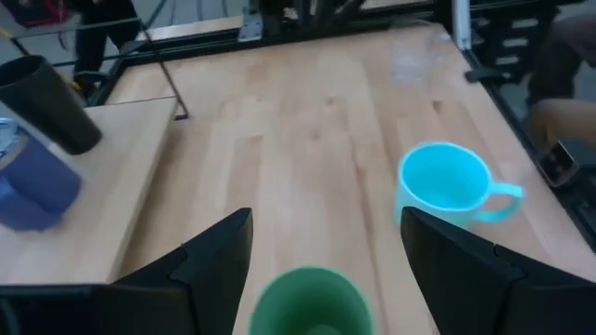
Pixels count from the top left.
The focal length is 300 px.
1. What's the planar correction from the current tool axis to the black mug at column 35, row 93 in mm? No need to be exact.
Left 344 millimeters and up 19 millimeters.
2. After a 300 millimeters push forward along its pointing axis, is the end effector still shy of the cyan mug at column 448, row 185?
No.
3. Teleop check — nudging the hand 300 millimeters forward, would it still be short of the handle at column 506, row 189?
No.
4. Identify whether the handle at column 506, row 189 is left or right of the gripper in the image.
Right.
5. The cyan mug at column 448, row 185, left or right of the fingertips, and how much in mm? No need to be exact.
Right 160 millimeters.
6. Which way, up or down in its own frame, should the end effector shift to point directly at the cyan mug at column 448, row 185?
Down.
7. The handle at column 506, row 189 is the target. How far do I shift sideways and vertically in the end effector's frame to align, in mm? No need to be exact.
Right 189 millimeters and down 61 millimeters.
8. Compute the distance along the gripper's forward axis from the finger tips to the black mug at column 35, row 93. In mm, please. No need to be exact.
288 millimeters.
